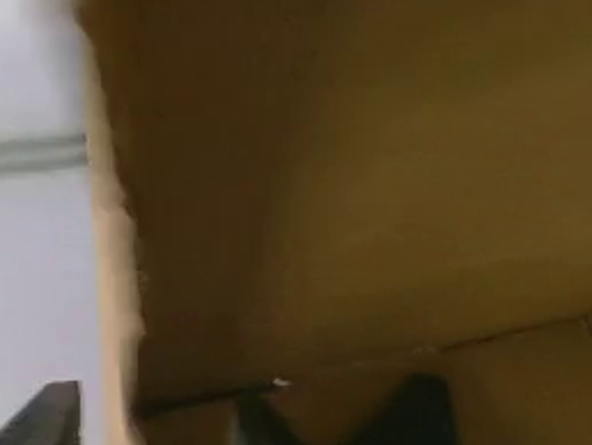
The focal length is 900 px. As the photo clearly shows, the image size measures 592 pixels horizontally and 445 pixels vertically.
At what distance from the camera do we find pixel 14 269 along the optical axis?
82.4 centimetres

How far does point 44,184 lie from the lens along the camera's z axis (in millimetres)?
868

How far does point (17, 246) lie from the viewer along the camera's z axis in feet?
2.739

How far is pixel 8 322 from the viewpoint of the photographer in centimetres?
80.2

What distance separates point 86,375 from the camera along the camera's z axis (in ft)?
2.608
